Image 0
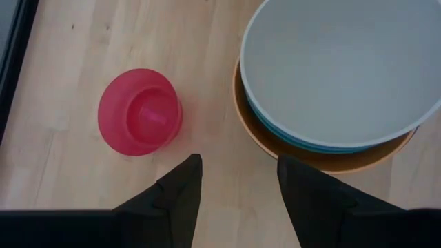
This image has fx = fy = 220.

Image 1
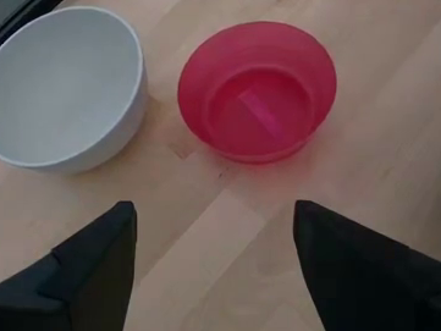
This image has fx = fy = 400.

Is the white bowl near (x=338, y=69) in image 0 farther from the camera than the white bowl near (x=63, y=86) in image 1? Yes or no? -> no
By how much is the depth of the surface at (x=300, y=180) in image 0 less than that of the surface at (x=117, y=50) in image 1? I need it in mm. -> 254 mm
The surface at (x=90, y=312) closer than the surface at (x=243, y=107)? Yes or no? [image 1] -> yes
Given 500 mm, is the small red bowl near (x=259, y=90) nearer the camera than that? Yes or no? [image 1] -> yes
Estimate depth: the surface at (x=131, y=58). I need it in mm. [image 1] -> 325 mm
